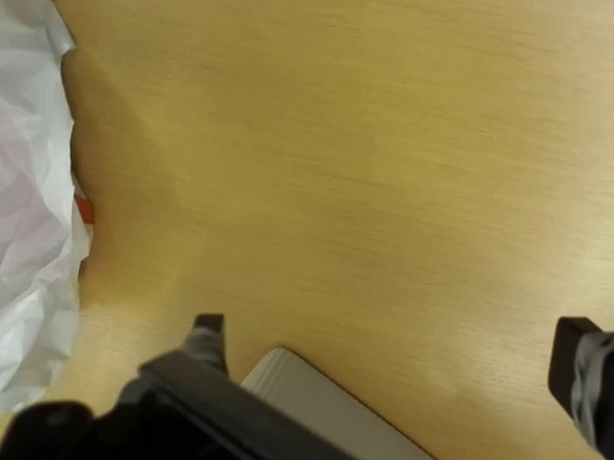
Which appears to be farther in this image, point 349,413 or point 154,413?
point 349,413

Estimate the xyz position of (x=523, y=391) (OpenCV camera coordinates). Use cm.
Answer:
(16.8, 12.6, 48.3)

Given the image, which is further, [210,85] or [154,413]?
[210,85]

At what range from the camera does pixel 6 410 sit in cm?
40.4

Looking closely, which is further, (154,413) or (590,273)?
(590,273)

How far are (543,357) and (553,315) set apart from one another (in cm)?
3.6

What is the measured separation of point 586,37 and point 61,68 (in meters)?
0.385

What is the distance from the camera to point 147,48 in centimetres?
47.0

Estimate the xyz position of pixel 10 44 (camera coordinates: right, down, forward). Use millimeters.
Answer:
(-220, -137, 449)

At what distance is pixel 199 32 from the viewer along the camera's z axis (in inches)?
18.05

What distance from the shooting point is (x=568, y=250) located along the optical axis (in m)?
0.446

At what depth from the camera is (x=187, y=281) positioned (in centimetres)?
52.0

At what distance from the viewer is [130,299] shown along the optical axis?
0.538 meters

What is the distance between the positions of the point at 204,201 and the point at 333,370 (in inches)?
6.99

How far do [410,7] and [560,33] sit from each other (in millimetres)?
98

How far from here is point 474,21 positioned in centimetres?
41.8

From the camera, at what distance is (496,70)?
423mm
